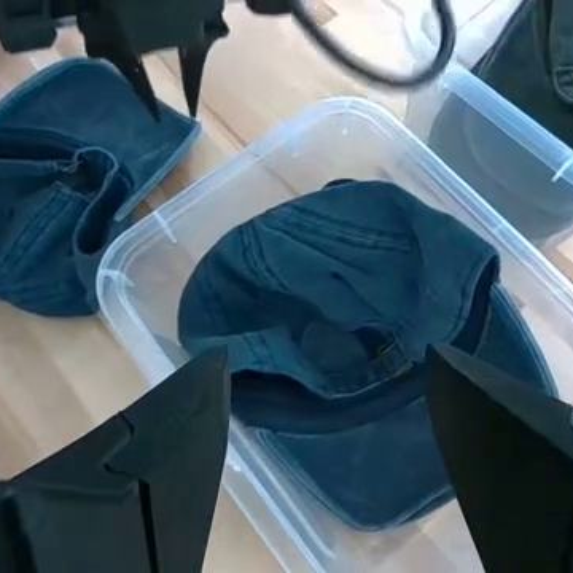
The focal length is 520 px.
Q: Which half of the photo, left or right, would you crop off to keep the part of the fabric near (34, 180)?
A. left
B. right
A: B
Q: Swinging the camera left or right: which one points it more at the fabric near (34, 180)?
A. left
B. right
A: A
